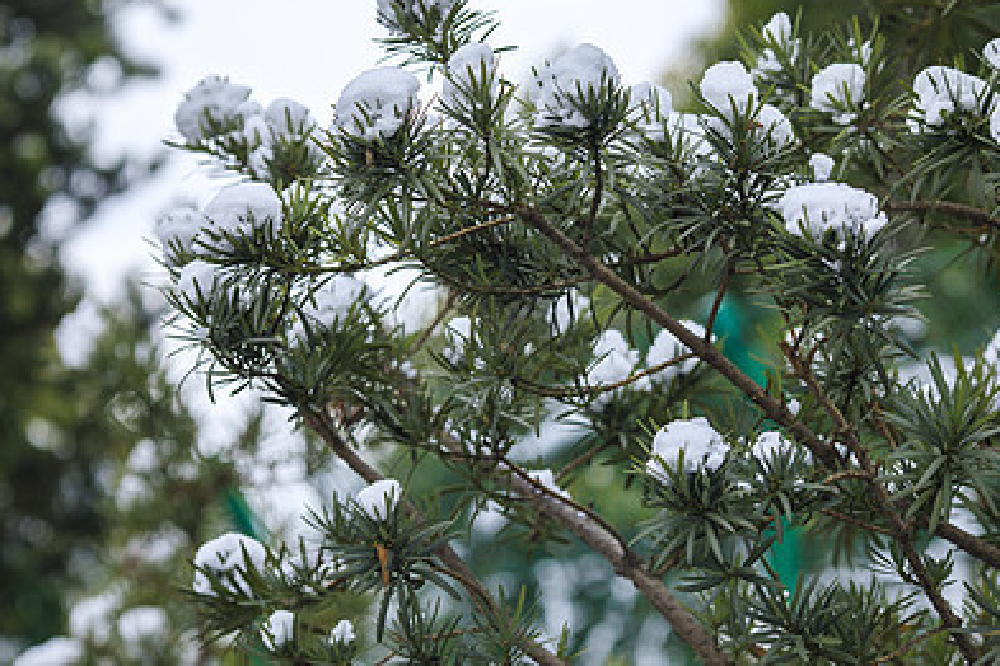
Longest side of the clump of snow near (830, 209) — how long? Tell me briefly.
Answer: Judging from the image, the clump of snow near (830, 209) is about 0.08 m long.
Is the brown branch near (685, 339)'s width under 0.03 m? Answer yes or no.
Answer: Yes
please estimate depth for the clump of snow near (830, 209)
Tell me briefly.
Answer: From the lens, the clump of snow near (830, 209) is about 1.38 m away.
